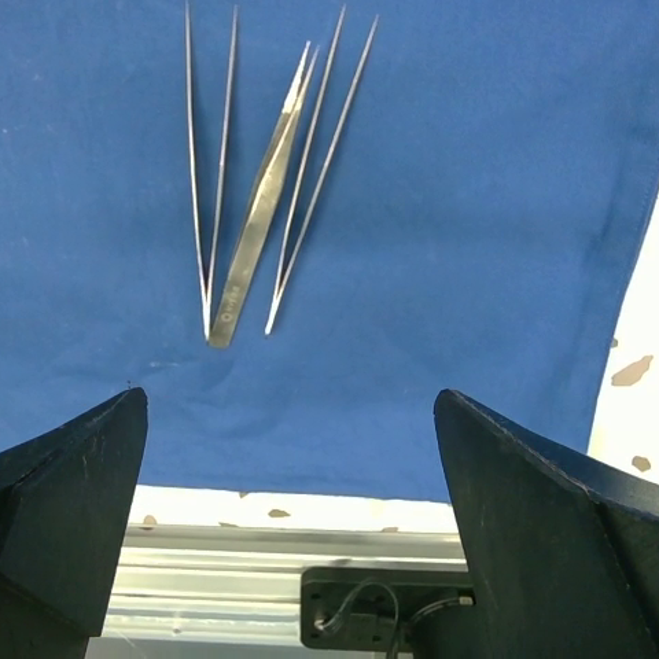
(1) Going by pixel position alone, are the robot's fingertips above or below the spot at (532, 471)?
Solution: Above
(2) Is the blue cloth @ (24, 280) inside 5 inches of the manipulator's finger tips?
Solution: No
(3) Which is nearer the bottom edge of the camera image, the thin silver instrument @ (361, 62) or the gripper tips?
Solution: The gripper tips
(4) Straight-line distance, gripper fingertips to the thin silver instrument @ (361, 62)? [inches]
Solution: 5.1 inches
